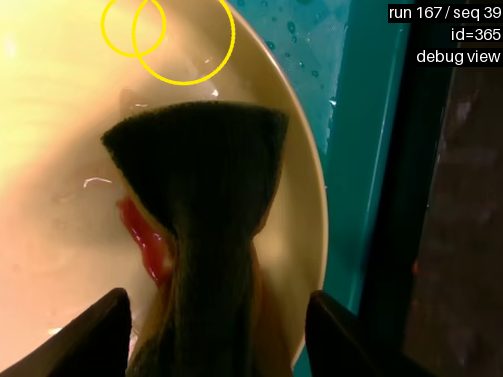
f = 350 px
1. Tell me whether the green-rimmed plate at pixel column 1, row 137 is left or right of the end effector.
left
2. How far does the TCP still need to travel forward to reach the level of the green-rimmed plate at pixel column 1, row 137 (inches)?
1.5 inches
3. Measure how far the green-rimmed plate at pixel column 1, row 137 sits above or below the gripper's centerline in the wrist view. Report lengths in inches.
1.4 inches up
